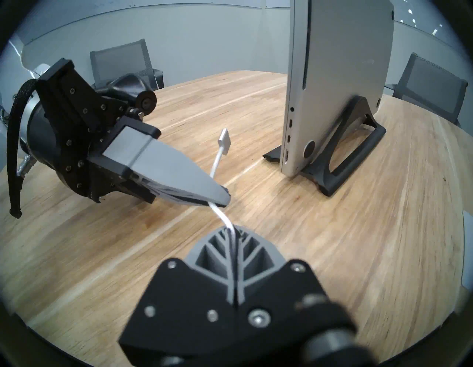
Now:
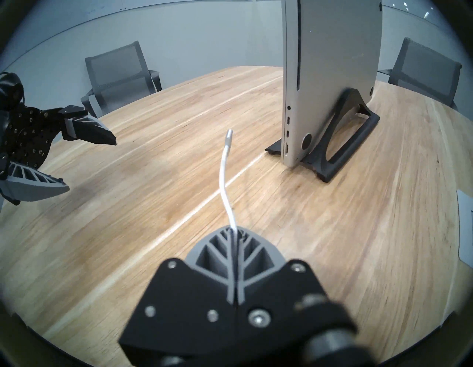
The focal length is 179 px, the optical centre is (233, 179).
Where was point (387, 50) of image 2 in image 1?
[393, 65]
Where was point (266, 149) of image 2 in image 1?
[264, 156]
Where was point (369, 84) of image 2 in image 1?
[377, 94]
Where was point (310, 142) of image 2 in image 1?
[312, 150]
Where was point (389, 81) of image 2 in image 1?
[394, 96]
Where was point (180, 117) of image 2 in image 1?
[176, 116]
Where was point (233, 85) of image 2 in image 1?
[235, 88]
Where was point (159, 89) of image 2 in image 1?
[161, 87]
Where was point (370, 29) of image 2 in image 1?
[381, 35]
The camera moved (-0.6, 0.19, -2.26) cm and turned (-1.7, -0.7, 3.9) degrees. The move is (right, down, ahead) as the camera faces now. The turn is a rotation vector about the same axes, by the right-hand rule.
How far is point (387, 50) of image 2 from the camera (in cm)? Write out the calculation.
Same point in image 1: (393, 65)
Lens distortion: too large to triangulate
Estimated depth ≈ 138.9 cm
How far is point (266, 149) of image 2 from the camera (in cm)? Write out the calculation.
Same point in image 1: (264, 156)
Lens distortion: small
Corrected for the turn = (264, 156) rotated by (1.7, 0.7, -3.9) degrees = (265, 148)
Shift in x = 265 - 266 = -1 px, too small to triangulate
Estimated depth ≈ 25.5 cm
